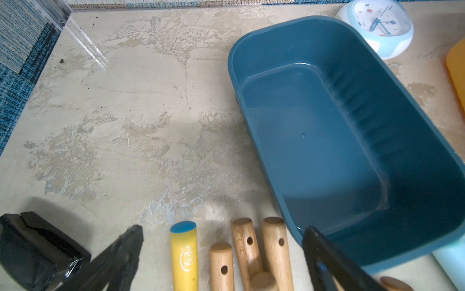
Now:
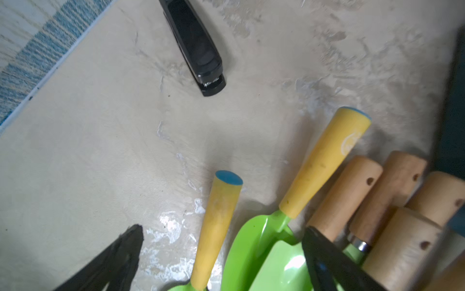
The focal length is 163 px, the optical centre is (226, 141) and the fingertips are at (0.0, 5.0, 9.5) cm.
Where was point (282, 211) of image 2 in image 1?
out of view
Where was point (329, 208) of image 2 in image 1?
out of view
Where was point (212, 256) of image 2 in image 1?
out of view
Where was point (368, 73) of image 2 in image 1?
[198, 161]
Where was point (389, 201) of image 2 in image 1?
[247, 274]
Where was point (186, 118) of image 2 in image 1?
out of view
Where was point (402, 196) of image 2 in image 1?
[251, 263]
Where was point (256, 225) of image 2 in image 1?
out of view
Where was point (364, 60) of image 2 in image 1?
[190, 154]
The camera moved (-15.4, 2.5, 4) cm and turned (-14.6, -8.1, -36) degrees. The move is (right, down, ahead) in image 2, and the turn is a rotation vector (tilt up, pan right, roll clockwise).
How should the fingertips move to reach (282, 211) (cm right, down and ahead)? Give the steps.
Match in image 1: out of view, so can't triangulate
Depth by eye ≈ 15.1 cm
Right of the camera ≈ 5.2 cm
Down from the camera ≈ 6.0 cm
Offset = (right, down, depth) - fingertips = (5.2, 6.0, 15.1) - (0.0, 5.0, 9.5) = (5.2, 1.0, 5.6) cm
Between the fingers? no
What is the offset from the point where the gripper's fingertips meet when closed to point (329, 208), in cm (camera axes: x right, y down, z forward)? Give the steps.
Match in image 1: out of view, so can't triangulate
Depth by eye ≈ 14.3 cm
Right of the camera ≈ 9.1 cm
Down from the camera ≈ 5.5 cm
Offset = (right, down, depth) - fingertips = (9.1, 5.5, 14.3) - (0.0, 5.0, 9.5) = (9.1, 0.5, 4.8) cm
Between the fingers? no
